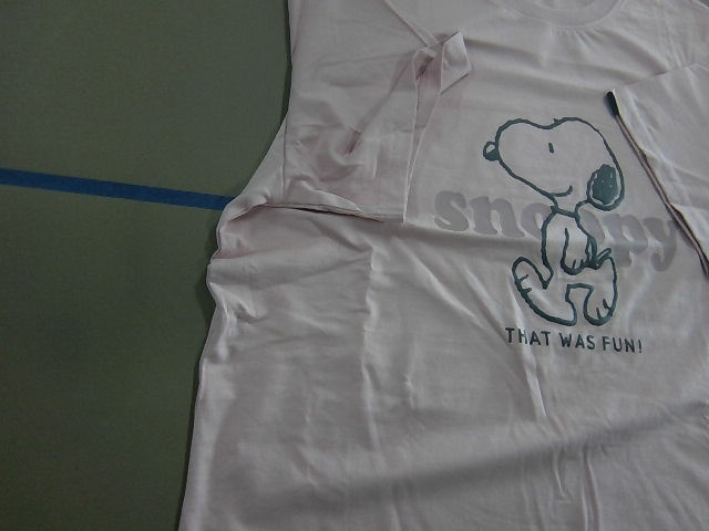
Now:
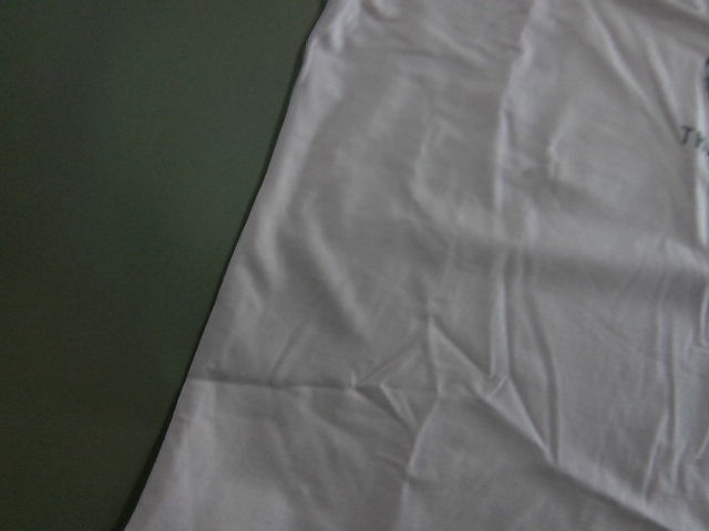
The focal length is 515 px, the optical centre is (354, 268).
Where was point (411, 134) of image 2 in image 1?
[296, 408]
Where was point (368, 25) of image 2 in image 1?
[245, 330]
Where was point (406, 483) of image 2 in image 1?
out of view
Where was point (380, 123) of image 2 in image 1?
[269, 408]
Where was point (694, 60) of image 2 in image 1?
[503, 270]
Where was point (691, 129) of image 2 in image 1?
[513, 329]
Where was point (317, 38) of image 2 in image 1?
[206, 358]
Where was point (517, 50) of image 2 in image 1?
[365, 311]
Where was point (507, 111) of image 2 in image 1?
[368, 363]
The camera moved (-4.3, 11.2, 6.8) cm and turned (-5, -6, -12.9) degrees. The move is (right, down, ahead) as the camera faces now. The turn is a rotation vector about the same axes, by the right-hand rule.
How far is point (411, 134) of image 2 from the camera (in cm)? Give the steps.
Match in image 1: (296, 408)
Lens distortion: small
Without the rotation = (296, 408) rotated by (5, 6, 12.9) degrees = (326, 350)
Shift in y = 350 - 134 = 216 px
Pixels from centre = 350 - 268 = 82 px
Depth = (focal length × move down - pixels from centre × move ahead) / shift = (515 × 11.2 - 82 × 6.8) / 216 = (5768 - 557.6) / 216 = 5210.4 / 216 = 24.1 cm
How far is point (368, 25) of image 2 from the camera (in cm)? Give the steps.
Match in image 1: (245, 330)
Lens distortion: small
Without the rotation = (245, 330) rotated by (5, 6, 12.9) degrees = (294, 265)
Shift in y = 265 - 25 = 240 px
Pixels from centre = 265 - 268 = -3 px
Depth = (focal length × move down - pixels from centre × move ahead) / shift = (515 × 11.2 - (-3) × 6.8) / 240 = (5768 - (-20.4)) / 240 = 5788.4 / 240 = 24.1 cm
